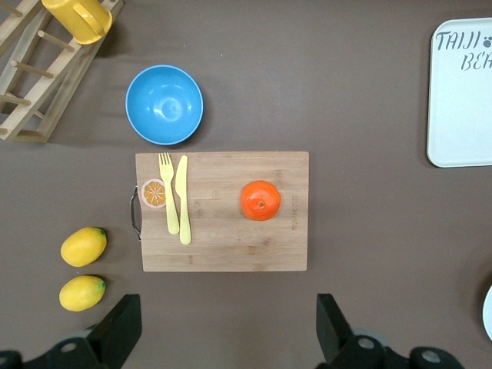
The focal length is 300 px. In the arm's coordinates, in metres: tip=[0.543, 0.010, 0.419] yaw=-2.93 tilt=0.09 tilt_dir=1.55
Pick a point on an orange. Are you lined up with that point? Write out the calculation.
Orange: at (260, 196)
Spot straight below the gripper: (247, 185)
Gap right in the image ≈ 0.022 m
Gap up in the image ≈ -0.015 m
Image right, in the arm's axes = (cos(yaw), sin(yaw)) = (cos(-2.93), sin(-2.93)) = (-0.978, -0.210)
Image up, in the arm's axes = (-sin(yaw), cos(yaw)) = (0.210, -0.978)
Move = gap right · image right + gap up · image up = 0.022 · (-0.978, -0.210) + (-0.015) · (0.210, -0.978) = (-0.025, 0.010) m
Goal = tip + move = (0.543, 0.010) + (-0.025, 0.010) = (0.518, 0.020) m
Distance to move = √((-0.025)² + 0.010²) = 0.027 m
Lined up (within 0.02 m)? 0.027 ≥ 0.02, so no
